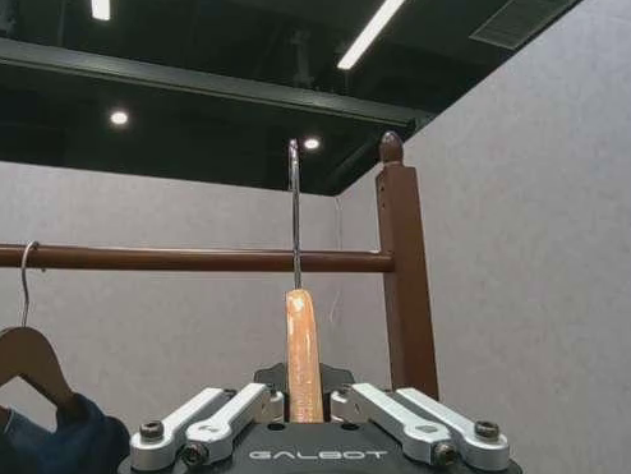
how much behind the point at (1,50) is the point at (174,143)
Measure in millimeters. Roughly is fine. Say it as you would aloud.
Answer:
one thousand fifty-five millimetres
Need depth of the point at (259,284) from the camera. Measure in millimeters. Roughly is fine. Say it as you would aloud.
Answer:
one thousand two hundred eighty-two millimetres
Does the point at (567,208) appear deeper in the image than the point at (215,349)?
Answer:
no
